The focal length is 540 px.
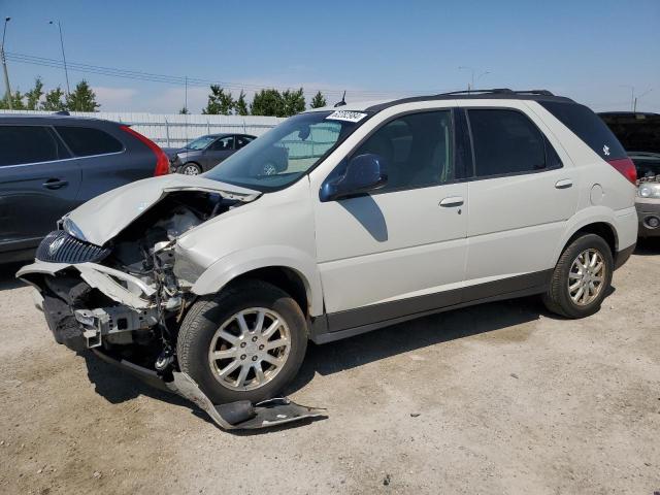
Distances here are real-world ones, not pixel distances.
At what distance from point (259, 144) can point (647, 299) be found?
4.21m

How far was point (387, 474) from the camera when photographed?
109 inches

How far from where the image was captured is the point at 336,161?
11.5 feet

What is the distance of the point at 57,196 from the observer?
5723mm

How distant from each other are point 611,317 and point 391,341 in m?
2.20

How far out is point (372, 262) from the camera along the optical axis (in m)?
3.61

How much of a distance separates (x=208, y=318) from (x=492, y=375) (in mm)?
2057

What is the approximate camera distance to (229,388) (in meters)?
3.26

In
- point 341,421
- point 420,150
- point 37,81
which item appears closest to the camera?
point 341,421

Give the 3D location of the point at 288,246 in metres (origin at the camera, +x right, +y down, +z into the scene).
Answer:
(-0.26, 0.00, 3.29)

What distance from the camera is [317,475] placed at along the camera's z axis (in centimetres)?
276

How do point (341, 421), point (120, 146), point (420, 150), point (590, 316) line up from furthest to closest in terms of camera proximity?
point (120, 146)
point (590, 316)
point (420, 150)
point (341, 421)

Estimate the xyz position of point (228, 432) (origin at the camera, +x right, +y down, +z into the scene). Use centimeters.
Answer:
(-59, 108, 315)

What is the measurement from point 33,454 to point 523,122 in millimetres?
4123

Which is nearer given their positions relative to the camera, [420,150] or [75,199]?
[420,150]

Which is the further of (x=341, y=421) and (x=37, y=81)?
(x=37, y=81)

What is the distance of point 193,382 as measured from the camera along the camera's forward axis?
3.06m

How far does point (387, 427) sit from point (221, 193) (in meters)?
1.72

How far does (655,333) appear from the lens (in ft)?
15.2

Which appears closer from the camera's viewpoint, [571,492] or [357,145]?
[571,492]

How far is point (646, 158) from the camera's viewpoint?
812 centimetres

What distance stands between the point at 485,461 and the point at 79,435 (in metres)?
2.29

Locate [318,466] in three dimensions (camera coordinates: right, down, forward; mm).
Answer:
(-62, 1153, 2832)
